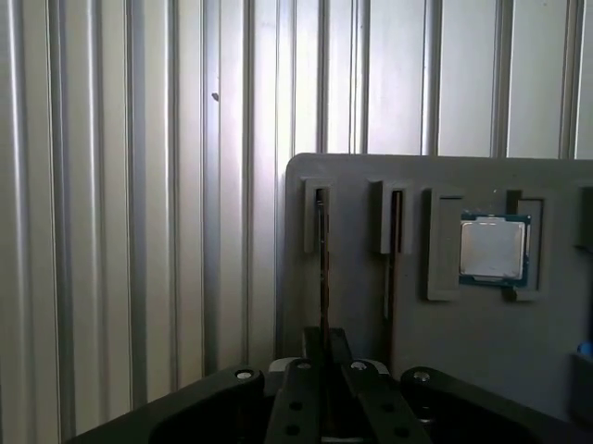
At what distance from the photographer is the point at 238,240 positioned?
0.655ft

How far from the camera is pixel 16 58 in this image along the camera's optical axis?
190mm

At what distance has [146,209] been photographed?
0.646 feet

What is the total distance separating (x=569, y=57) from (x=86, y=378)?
0.32 m

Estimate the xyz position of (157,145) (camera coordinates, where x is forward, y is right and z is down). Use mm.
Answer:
(195, -75, -43)

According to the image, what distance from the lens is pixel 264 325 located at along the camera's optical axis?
0.20 meters

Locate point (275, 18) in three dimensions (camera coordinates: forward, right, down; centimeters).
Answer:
(19.4, -1.2, -11.1)

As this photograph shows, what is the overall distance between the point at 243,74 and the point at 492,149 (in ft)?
0.47

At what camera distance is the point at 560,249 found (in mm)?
197

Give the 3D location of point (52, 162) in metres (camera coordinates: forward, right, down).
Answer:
(0.194, -0.131, -0.034)

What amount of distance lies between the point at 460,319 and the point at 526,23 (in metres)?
0.17

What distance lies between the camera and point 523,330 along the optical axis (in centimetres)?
19.9

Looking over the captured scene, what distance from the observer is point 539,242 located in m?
0.19

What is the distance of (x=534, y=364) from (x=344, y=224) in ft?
0.43

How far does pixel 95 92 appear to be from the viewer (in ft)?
0.63

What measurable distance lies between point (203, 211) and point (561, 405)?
0.23 meters

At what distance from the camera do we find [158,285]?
0.654ft

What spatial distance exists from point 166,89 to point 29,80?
0.236ft
